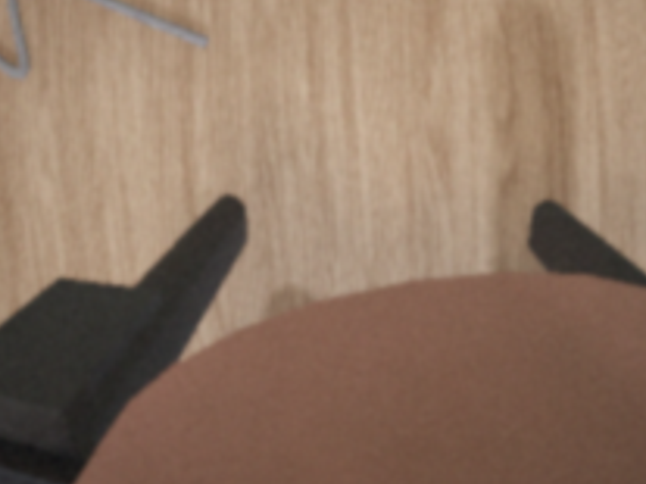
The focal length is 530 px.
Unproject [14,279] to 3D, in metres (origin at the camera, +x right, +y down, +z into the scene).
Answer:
(-0.193, 0.032, 0.299)

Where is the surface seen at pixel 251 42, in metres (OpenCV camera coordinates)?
(-0.041, -0.110, 0.281)

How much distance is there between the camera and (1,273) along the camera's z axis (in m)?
0.298

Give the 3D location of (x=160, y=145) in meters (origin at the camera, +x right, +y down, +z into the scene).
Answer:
(-0.092, -0.052, 0.290)

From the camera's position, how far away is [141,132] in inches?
11.31

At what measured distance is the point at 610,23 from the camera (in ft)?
0.968

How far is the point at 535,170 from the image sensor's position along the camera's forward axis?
31.1cm

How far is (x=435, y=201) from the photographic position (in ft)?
1.015

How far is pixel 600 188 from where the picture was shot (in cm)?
31.8

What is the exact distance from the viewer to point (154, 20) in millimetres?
268

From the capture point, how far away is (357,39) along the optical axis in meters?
0.286

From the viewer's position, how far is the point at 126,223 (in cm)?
29.7
